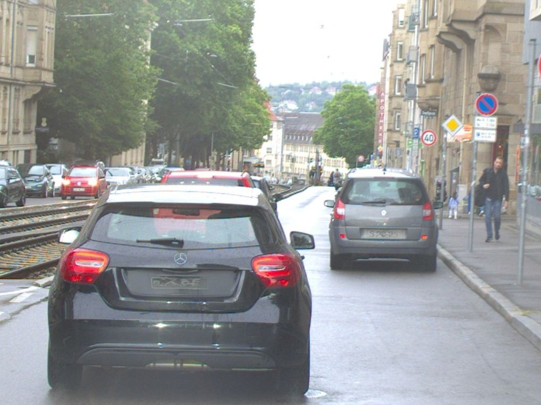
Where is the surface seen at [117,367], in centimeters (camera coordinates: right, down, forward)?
(-96, 103, 1156)

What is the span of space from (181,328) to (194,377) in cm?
42

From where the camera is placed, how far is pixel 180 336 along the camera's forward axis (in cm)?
1156

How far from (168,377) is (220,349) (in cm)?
44

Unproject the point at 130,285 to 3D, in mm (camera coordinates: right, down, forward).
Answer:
(-879, 517, 11573)

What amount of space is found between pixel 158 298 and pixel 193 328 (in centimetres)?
30

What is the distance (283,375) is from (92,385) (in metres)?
1.39

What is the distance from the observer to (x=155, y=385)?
38.2 feet

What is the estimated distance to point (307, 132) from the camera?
39.5ft

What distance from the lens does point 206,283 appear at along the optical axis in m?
11.7

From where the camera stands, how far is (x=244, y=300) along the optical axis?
38.2 feet

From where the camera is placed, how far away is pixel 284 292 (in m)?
11.8

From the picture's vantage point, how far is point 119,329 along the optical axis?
11.6 meters

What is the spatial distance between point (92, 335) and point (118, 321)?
0.19m

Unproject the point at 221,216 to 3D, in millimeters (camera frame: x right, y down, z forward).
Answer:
(-310, 90, 11780)

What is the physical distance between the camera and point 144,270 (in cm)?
1166

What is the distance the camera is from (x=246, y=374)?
38.3ft

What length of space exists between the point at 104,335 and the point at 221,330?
2.43 ft
